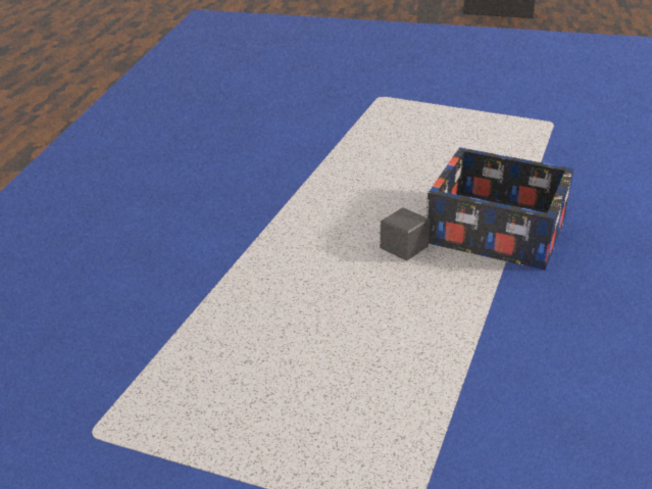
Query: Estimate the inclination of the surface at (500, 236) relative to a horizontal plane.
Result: 90 deg
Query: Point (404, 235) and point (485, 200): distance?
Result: 8.5 cm
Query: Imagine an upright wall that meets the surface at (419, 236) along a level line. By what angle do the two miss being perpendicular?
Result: 90 deg
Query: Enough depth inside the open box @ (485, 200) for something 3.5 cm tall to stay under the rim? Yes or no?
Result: yes
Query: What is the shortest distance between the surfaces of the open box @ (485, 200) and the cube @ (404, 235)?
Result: 0.5 cm
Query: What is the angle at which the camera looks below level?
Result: 33 deg
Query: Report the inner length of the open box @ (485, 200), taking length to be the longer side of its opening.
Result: 10.9 cm
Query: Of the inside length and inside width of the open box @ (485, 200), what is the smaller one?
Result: 9.4 cm
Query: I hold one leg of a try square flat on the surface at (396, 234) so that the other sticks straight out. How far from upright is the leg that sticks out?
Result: 89 deg
